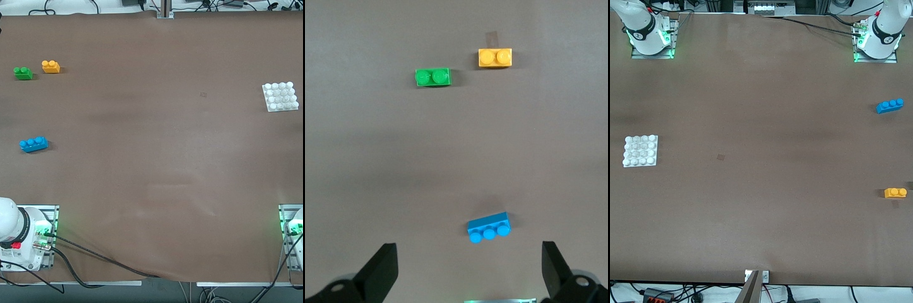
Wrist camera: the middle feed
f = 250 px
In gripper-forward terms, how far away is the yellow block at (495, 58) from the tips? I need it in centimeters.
31.7 centimeters.
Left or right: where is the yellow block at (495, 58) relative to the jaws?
Right.
